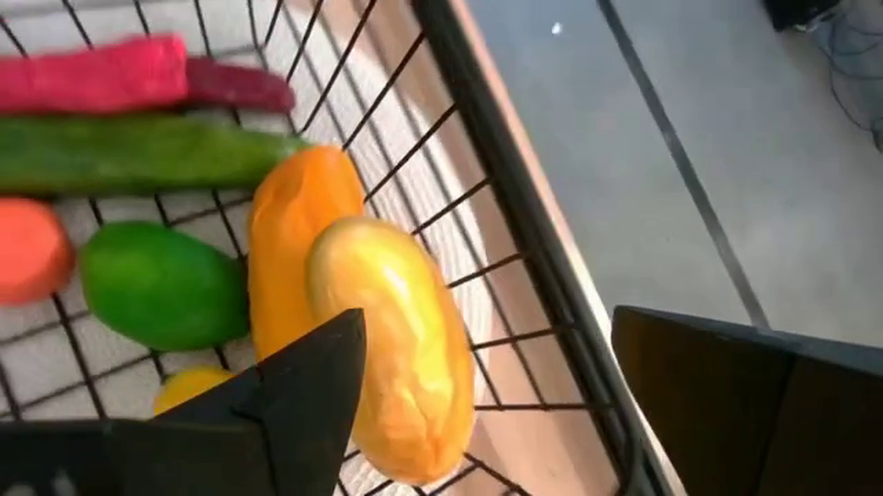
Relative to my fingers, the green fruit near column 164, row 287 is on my left.
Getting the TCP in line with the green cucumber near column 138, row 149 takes 5.7 inches to the left and 1.1 inches up.
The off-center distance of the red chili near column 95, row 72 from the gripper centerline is 5.8 inches to the left.
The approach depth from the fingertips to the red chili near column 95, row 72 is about 3.5 inches.
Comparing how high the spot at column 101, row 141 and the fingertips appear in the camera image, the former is higher.
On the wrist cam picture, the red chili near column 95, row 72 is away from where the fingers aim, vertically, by 2.4 inches up.
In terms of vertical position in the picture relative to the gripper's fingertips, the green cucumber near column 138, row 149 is further up.
